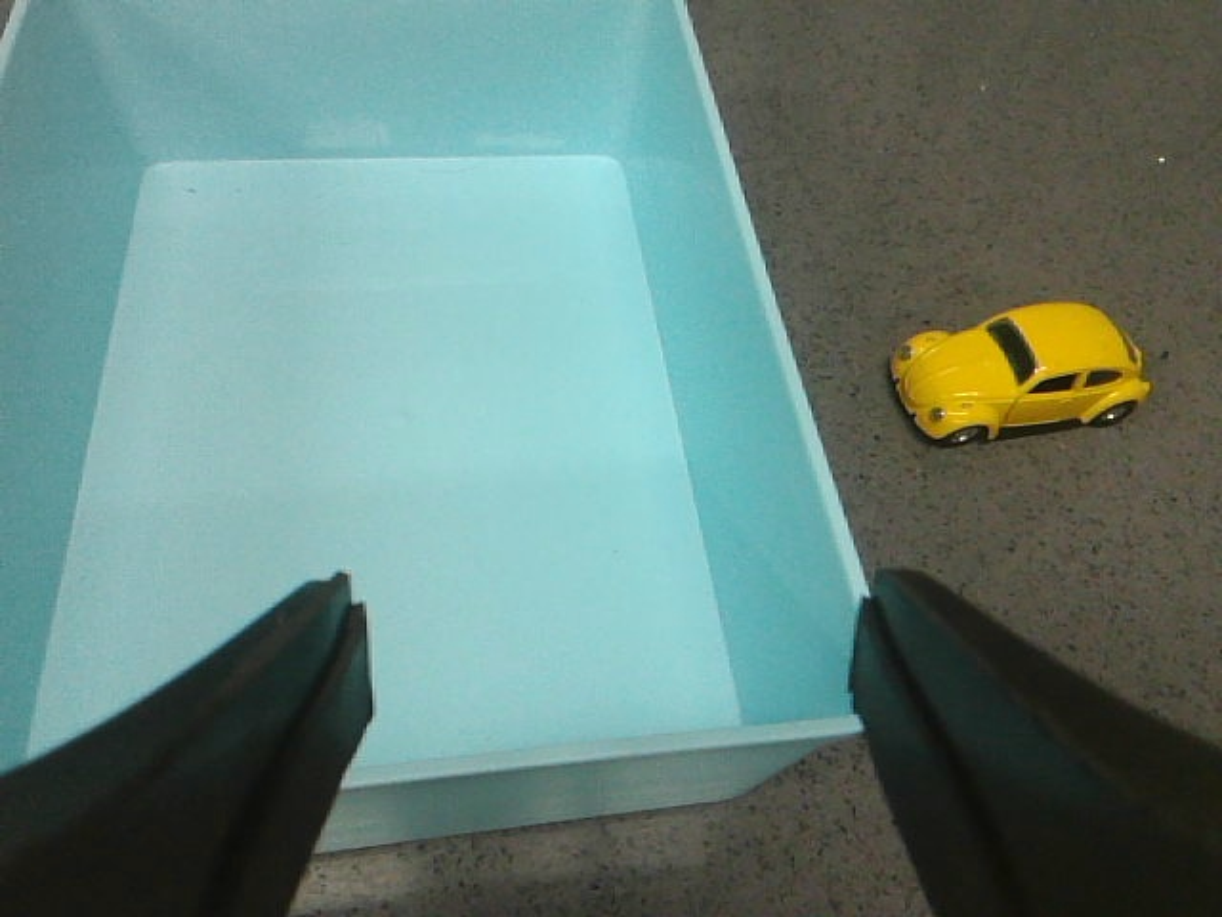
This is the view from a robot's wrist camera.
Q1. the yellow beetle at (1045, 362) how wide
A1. About 45 mm.

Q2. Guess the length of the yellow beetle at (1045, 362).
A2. About 96 mm.

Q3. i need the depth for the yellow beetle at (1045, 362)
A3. Somewhere near 356 mm.

